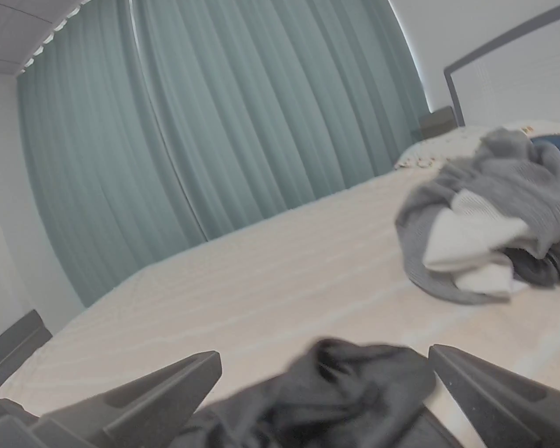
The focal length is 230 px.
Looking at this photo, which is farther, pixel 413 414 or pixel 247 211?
pixel 247 211

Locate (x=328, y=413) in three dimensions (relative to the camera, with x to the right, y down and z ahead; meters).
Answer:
(0.022, 0.098, 0.094)

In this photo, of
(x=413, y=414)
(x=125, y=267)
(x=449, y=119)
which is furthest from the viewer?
(x=125, y=267)

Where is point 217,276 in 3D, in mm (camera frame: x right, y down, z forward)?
(-154, 126, 551)

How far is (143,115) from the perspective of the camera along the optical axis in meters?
1.408

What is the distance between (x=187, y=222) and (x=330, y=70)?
4.398 feet

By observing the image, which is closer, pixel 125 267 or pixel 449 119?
pixel 449 119

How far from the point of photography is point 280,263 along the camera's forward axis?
45.8cm

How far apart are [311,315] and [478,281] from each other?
179 millimetres

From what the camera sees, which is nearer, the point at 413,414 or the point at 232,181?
the point at 413,414

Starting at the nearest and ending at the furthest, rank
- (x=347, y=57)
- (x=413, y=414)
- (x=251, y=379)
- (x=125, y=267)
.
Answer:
(x=413, y=414)
(x=251, y=379)
(x=347, y=57)
(x=125, y=267)

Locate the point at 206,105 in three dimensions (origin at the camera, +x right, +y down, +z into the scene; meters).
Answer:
(-0.480, -0.745, 1.362)

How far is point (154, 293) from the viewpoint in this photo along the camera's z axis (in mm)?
632

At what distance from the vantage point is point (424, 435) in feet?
0.253

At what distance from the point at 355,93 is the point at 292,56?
45.2 centimetres

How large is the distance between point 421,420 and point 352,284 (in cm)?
19.3

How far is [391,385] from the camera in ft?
0.329

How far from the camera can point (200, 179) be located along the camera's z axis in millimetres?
1478

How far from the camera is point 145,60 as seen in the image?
131.8cm

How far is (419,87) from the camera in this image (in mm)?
1192

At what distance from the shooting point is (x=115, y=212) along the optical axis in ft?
5.241

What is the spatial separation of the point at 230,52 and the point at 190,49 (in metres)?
0.289

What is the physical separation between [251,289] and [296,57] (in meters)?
1.424
